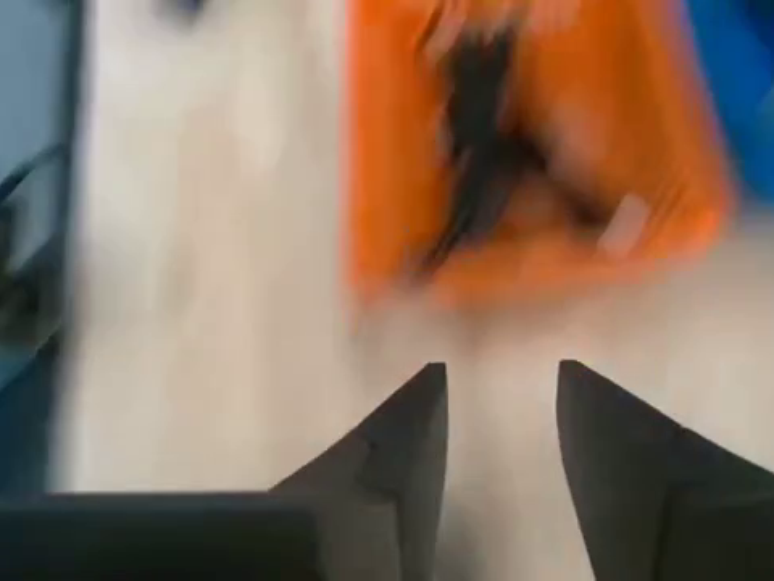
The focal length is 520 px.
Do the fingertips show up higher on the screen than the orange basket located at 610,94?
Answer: no
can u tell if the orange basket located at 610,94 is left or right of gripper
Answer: right
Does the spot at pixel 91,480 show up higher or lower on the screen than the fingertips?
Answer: lower
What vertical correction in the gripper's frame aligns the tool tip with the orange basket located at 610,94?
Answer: up 5.8 cm
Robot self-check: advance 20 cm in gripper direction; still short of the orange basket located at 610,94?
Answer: no
